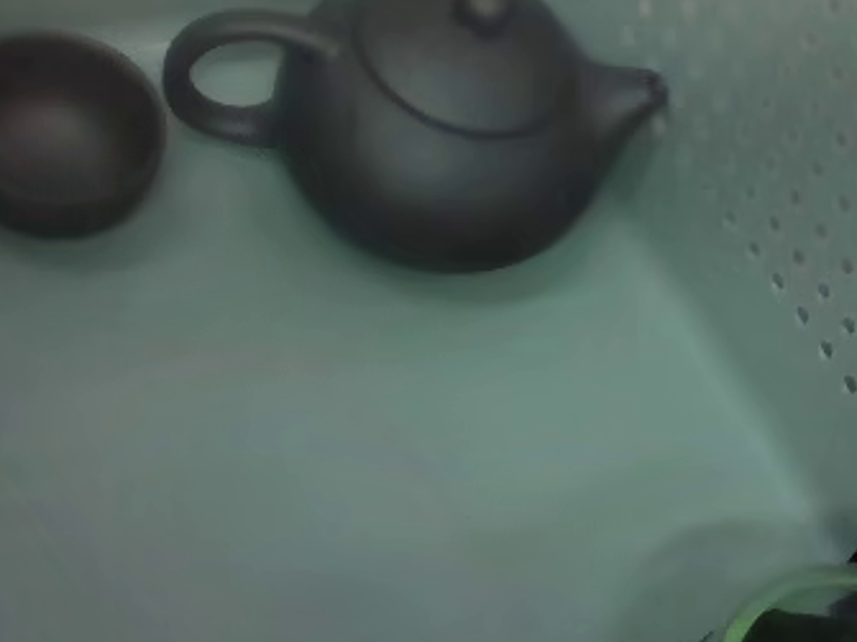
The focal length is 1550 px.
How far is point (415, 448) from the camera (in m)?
0.357
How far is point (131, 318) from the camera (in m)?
0.350
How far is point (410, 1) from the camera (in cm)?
35.6
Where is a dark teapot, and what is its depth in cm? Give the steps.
Location: (438, 113)
Edges: (289, 16), (584, 211)
Apparent size = sqrt((584 - 289)^2 + (211 - 16)^2) = 354 px
Actual size ≈ 8.2 cm
Distance from the camera = focal length * actual size / apparent size = 1550 * 8.2 / 354 = 35.9 cm
